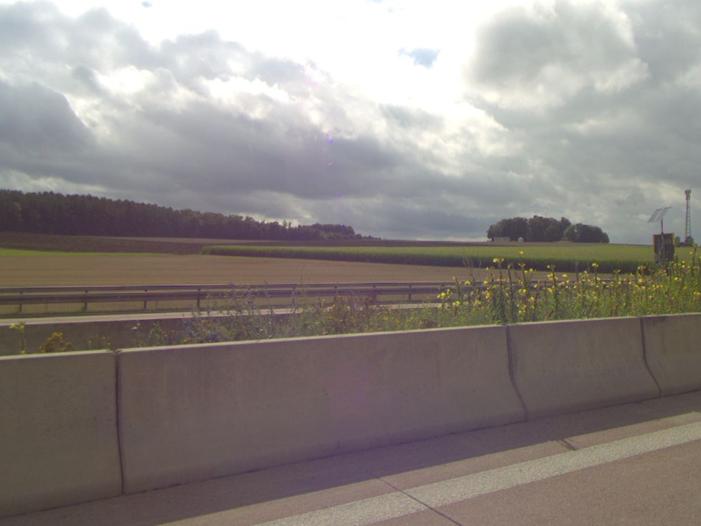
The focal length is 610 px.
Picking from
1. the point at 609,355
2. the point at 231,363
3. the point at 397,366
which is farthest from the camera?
the point at 609,355

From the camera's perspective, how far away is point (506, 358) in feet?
18.9

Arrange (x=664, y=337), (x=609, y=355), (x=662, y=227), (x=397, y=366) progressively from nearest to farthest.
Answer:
(x=397, y=366) < (x=609, y=355) < (x=664, y=337) < (x=662, y=227)

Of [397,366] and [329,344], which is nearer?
[329,344]

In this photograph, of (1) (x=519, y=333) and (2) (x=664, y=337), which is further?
(2) (x=664, y=337)

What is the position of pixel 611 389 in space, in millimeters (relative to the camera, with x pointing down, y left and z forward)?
(1234, -2663, 6274)

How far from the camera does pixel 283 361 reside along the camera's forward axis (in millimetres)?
4554

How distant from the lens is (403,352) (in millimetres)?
5131

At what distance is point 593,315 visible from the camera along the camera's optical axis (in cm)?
649

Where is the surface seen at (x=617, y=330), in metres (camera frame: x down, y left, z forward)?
(0.70, -2.91, 6.68)

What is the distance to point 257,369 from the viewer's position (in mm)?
4430

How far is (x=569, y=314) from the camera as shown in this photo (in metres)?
7.34

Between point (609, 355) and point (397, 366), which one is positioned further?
point (609, 355)

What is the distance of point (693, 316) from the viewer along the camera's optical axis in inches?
298

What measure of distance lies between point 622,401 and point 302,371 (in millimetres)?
3520

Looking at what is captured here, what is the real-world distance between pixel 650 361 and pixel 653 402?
762mm

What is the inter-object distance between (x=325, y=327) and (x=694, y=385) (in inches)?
174

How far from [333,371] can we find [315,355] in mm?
195

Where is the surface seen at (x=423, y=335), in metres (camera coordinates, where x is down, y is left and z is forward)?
(0.60, -0.63, 5.26)

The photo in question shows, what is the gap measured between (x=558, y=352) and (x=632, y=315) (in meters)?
1.32

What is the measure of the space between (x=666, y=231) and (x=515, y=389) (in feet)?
135

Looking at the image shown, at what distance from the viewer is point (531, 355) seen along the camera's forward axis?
597 cm

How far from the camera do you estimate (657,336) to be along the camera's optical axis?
7044 millimetres
